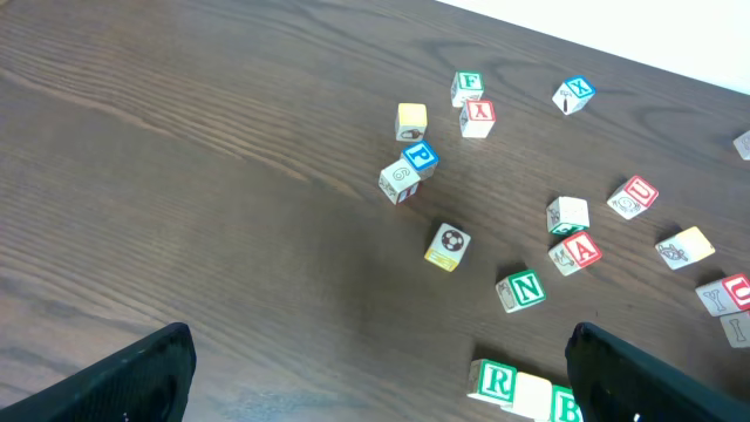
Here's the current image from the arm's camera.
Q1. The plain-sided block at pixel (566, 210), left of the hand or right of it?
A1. right

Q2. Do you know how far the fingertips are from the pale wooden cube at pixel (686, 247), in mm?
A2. about 419 mm

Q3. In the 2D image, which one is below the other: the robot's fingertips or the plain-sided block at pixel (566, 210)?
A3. the robot's fingertips

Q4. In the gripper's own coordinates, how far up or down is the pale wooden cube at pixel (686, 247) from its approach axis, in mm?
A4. 127 mm down

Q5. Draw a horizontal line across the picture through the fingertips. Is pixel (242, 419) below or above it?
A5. below

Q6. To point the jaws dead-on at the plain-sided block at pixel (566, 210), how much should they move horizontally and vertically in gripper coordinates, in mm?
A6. 190 mm to the right, then 95 mm down

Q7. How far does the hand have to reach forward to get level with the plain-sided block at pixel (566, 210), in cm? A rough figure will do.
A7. about 27 cm

